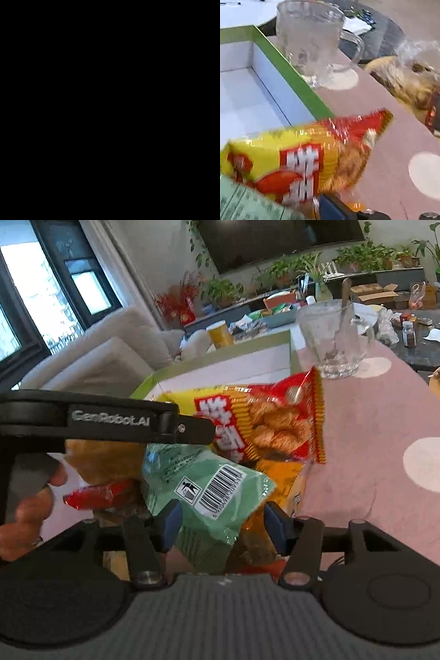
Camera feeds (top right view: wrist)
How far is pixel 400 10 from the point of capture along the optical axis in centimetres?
274.9

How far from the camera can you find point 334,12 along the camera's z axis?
368 millimetres

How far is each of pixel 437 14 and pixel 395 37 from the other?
2356 millimetres

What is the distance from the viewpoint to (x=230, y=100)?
13.24 inches

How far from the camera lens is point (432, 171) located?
32.2 cm

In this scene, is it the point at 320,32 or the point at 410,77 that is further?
the point at 410,77

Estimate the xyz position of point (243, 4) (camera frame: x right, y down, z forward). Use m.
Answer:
(-0.268, -0.353, 0.868)

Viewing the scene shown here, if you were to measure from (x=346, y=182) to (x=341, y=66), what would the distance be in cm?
24.8

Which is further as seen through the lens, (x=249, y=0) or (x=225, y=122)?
(x=249, y=0)

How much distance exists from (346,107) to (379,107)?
0.050 m

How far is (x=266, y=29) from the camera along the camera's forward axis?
31.63 inches

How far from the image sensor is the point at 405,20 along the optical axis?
2555 millimetres

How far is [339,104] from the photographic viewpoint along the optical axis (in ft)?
1.236

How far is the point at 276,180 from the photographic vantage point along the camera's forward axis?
0.167 m

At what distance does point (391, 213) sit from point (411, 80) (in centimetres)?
37.4

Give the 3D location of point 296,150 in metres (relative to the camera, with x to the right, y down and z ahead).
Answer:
(-0.020, 0.024, 0.170)

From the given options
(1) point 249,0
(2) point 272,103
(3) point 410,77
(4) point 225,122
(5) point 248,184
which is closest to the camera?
(5) point 248,184

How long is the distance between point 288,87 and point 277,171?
0.518 feet

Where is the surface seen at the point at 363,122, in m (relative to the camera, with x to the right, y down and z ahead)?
(0.025, 0.009, 0.217)

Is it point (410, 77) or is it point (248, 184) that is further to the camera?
point (410, 77)

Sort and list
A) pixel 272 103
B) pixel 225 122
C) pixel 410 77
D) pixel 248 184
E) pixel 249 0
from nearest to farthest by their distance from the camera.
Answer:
pixel 248 184
pixel 225 122
pixel 272 103
pixel 410 77
pixel 249 0

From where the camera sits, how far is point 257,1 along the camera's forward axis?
2.979ft

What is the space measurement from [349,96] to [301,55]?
89 mm
